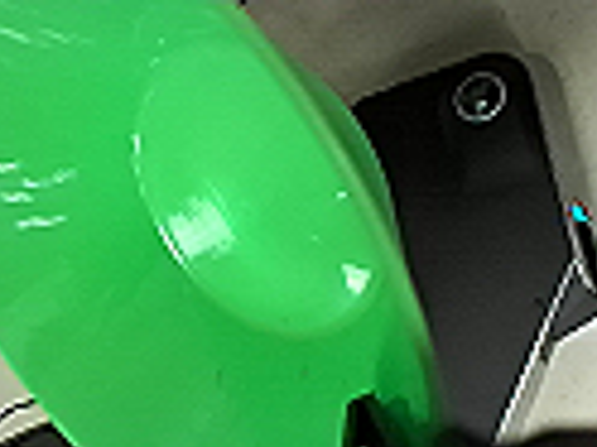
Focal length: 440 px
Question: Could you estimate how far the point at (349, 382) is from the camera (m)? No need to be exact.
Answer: 0.17 m.

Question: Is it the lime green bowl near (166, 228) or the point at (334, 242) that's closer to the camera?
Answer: The point at (334, 242).

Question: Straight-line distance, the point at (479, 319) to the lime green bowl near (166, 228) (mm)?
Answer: 380 mm.

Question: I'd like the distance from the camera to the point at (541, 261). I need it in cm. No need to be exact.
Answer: 44 cm.

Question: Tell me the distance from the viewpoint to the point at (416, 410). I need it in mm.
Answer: 103 mm.

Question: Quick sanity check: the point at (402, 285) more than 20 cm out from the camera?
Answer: Nope.

